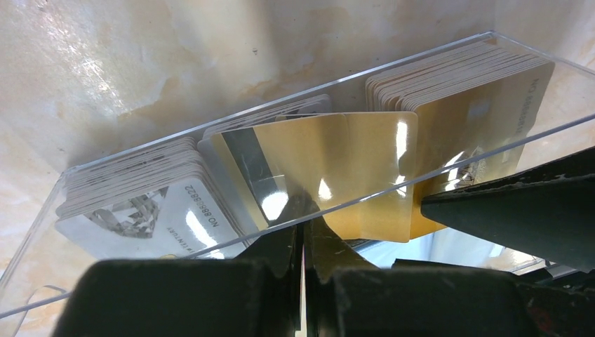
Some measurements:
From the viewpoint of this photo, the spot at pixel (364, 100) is 13.2 cm away.
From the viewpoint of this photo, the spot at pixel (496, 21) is 12.6 cm away.
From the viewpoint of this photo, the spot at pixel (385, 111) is 11.6 cm away.
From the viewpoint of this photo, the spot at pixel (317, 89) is 12.4 cm away.
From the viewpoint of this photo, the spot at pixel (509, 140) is 12.5 cm away.
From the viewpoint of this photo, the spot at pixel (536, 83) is 10.9 cm away.
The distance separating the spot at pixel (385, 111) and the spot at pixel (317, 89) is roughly 2.9 cm.
